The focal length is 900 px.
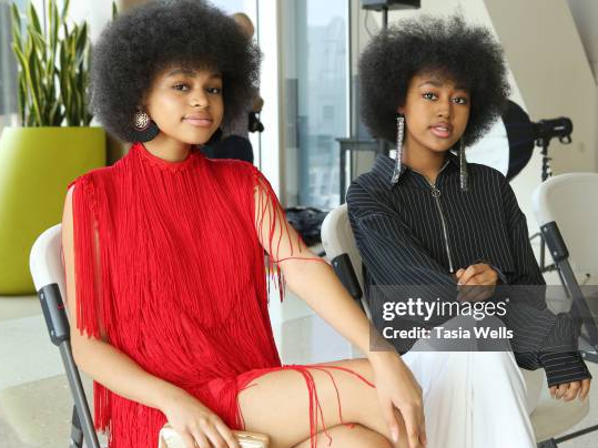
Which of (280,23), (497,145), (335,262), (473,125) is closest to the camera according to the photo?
(335,262)

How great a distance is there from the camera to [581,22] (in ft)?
24.5

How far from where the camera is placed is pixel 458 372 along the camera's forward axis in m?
1.56

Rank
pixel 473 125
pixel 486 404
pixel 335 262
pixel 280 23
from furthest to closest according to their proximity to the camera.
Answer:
pixel 280 23, pixel 473 125, pixel 335 262, pixel 486 404

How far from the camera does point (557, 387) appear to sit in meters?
1.86

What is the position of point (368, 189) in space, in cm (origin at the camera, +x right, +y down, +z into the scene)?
(16, -8, 210)

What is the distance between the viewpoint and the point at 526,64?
6879mm

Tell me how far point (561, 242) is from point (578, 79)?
17.4 ft

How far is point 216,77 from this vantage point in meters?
1.69

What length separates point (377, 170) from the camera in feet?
7.07

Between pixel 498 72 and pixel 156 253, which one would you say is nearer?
pixel 156 253

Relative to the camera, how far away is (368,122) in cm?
241

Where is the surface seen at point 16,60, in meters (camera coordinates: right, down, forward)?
(-1.82, -1.05, 5.81)

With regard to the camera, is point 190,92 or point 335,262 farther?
point 335,262

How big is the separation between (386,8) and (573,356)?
4.20 meters

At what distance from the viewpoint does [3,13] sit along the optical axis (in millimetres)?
5730

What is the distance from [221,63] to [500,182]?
82 centimetres

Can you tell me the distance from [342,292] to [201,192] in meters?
0.32

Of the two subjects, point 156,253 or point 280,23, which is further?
point 280,23

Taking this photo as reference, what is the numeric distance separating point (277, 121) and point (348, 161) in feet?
2.47

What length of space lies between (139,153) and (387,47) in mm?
901

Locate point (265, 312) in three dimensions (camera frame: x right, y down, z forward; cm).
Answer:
(-6, 16, 166)

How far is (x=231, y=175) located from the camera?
66.8 inches
